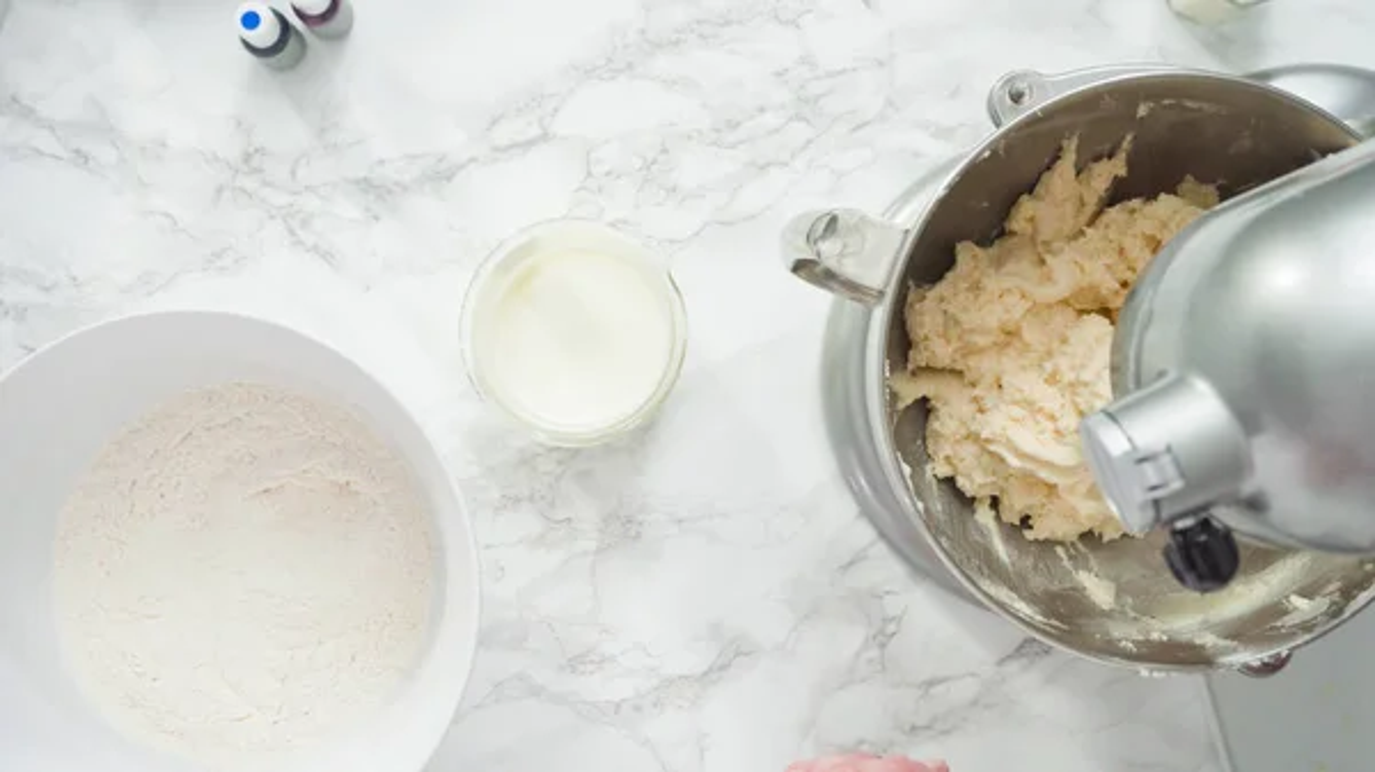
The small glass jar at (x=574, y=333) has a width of 9.0 cm.
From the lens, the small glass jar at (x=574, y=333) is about 77.3 cm away.
